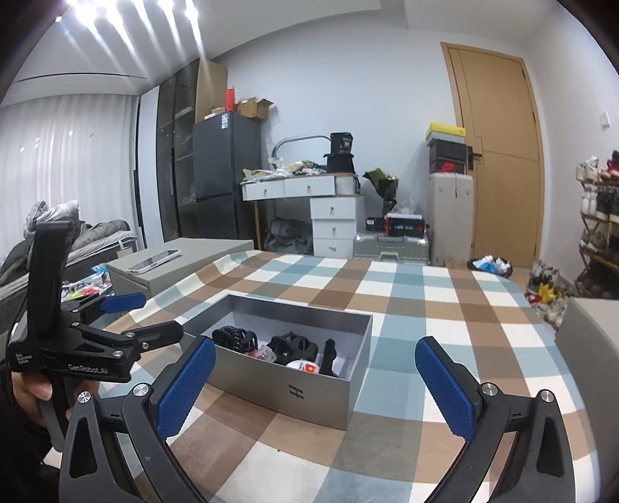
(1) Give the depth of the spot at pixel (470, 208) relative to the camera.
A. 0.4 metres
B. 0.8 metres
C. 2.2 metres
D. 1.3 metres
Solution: D.
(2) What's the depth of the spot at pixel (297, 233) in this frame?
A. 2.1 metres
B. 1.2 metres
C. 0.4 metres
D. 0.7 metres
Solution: A.
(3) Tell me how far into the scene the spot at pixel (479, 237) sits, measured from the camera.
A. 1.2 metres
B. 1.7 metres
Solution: B.
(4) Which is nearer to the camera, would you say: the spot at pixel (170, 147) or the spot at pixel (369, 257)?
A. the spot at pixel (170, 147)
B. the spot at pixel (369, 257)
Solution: B.
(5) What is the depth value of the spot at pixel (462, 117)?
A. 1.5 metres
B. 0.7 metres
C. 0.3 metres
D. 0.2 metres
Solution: A.
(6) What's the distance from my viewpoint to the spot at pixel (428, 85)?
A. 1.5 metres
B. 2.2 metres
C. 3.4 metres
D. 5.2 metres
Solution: A.
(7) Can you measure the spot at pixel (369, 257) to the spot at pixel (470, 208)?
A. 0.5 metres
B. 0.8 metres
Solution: B.
